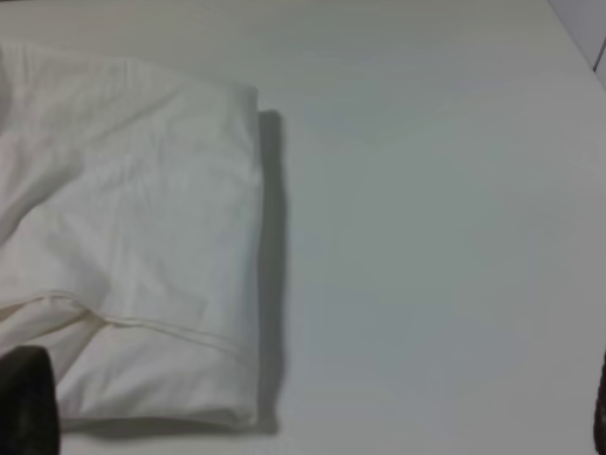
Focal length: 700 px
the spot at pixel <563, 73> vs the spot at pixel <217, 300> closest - the spot at pixel <217, 300>
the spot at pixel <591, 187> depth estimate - 0.485 m
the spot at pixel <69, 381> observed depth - 0.350 m
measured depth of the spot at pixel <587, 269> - 0.438 m
